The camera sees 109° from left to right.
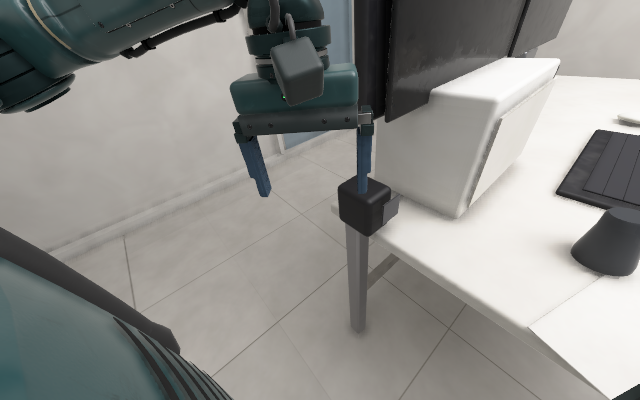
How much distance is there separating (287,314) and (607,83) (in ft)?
7.13

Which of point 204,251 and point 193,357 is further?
point 204,251

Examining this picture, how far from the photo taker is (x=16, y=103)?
0.731 ft

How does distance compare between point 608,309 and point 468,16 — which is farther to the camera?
point 468,16

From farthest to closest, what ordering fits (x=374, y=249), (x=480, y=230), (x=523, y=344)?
1. (x=374, y=249)
2. (x=523, y=344)
3. (x=480, y=230)

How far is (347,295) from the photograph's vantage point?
4.194 feet

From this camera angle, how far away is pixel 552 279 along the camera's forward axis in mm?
442

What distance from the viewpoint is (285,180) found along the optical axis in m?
2.30

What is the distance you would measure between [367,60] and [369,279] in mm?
940

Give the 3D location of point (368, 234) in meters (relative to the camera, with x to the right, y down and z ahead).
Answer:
(0.119, 0.084, 0.558)

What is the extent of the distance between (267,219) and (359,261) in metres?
1.23

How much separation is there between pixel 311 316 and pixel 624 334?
107.7 centimetres

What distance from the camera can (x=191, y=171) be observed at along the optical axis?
7.045ft

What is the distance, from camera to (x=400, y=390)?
0.94 meters

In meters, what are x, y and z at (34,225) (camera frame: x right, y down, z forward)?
(-2.031, 0.181, 1.623)

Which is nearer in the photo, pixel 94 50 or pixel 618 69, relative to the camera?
pixel 94 50

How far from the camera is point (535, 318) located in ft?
1.29

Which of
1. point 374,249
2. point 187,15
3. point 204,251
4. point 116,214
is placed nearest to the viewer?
point 187,15

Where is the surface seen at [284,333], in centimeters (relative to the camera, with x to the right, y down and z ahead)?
(-18.0, 67.6, 115.6)

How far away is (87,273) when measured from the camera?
1.61m

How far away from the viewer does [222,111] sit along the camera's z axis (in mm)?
2101

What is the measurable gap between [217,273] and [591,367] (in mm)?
1591

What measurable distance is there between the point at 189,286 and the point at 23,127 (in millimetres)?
1418
